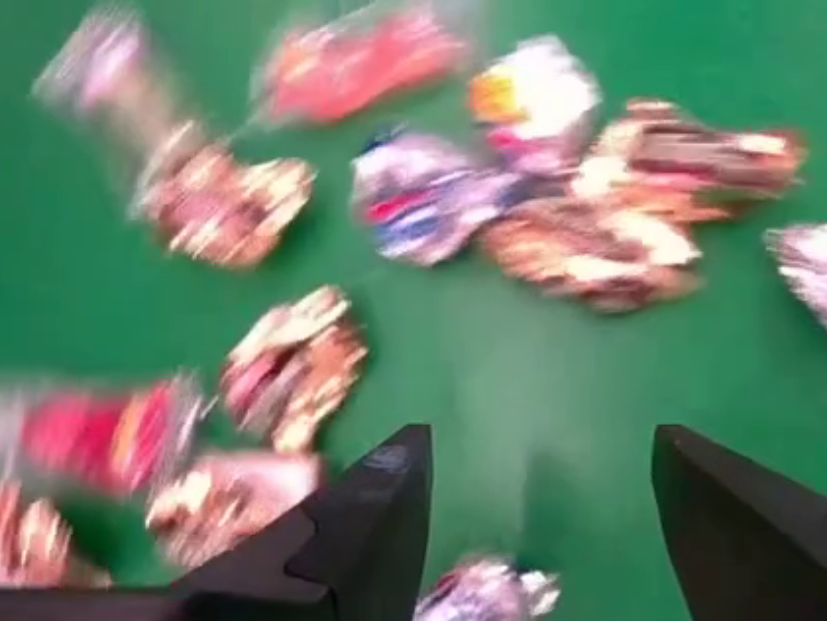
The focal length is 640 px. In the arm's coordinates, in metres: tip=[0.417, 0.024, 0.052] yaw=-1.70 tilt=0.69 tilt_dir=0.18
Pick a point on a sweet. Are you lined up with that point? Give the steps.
Sweet: pixel (470, 620)
Where the gripper would land if lowered straight down: (592, 488)
Offset right in the image: about -0.027 m
Offset up in the image: about -0.030 m
Image right, in the arm's axes = (cos(yaw), sin(yaw)) = (cos(-1.70), sin(-1.70)) = (-0.129, -0.992)
Image up, in the arm's axes = (-sin(yaw), cos(yaw)) = (0.992, -0.129)
Move = offset right * image right + offset up * image up = -0.027 * (-0.129, -0.992) + (-0.030) * (0.992, -0.129) = (-0.026, 0.031) m
Target = tip + move = (0.417, 0.024) + (-0.026, 0.031) = (0.391, 0.055) m
Distance to move = sqrt((-0.026)^2 + 0.031^2) = 0.040 m
Lined up (within 0.02 m)? 0.040 >= 0.02, so no
